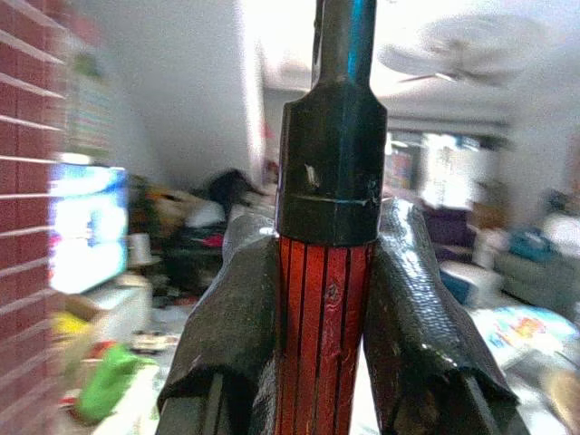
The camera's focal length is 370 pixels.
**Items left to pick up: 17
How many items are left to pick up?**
17 items

**nearer the camera? pixel (352, 361) or pixel (32, 106)**
pixel (352, 361)

**Depth reading at the black end cap at (330, 213) (centimetres)? Digits only.**
7.1

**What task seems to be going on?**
Holding or moving a cylindrical object

**Between the black end cap at (330, 213) and pixel (43, 378), how far is it (centimetres)? Digits only.**
61.5

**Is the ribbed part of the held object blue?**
No, it's red.

**Which is nearer to us in this shot, pixel (43, 378) or pixel (198, 316)?**
pixel (198, 316)

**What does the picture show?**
A gripper holds a red and black cylindrical object upright in front of a blurry, cluttered living room with a lit screen and a ceiling fan.

